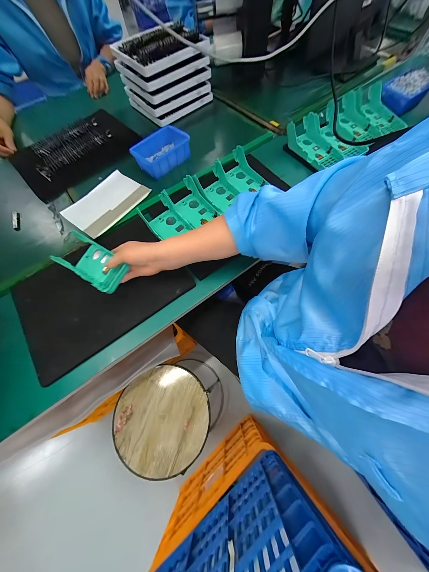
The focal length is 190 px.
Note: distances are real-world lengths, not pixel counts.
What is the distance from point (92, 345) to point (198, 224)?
0.36 meters

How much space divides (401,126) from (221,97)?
1.901 ft

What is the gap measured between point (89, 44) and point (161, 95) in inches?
25.79

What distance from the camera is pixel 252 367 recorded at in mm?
392

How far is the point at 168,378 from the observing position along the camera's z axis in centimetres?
60.7

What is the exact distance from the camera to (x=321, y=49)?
62.8cm

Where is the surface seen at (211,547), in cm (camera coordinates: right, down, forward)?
(-0.6, 56.1, 41.4)

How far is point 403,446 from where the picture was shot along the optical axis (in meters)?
0.15

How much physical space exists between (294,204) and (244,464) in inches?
26.88

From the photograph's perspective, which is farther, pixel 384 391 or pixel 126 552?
pixel 126 552

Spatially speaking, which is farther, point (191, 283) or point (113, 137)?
point (113, 137)

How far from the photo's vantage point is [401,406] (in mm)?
132

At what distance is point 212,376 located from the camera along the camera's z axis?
3.366 feet

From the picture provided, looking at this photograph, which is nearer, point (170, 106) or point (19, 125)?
point (170, 106)

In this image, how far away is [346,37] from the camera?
623 mm

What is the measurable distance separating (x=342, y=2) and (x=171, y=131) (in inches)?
23.33

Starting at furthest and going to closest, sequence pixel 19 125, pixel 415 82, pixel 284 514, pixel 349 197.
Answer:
1. pixel 19 125
2. pixel 415 82
3. pixel 284 514
4. pixel 349 197

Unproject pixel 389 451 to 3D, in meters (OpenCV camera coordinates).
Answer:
(0.143, 0.135, 0.157)

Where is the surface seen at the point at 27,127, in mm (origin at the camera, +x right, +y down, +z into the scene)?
(-707, -597, 728)

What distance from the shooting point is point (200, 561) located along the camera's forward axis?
0.40m

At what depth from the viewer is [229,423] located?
0.97m

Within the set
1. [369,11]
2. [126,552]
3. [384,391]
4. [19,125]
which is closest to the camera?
[384,391]

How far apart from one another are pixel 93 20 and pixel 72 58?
18.2cm
